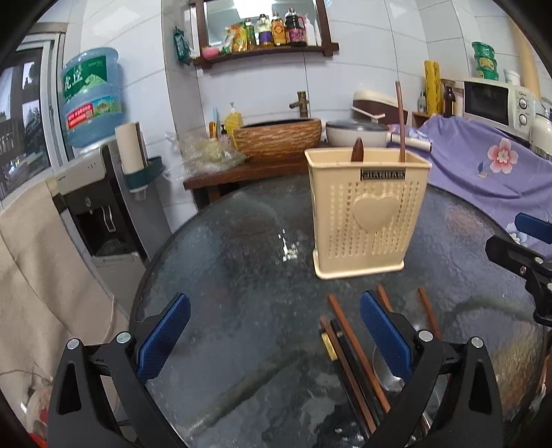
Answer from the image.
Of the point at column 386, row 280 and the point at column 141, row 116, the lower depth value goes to the point at column 386, row 280.
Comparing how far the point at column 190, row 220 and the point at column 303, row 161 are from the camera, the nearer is the point at column 190, row 220.
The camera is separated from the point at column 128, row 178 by 570 millimeters.
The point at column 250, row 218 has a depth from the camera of 446 millimeters.
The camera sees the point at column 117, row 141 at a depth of 497 millimeters.
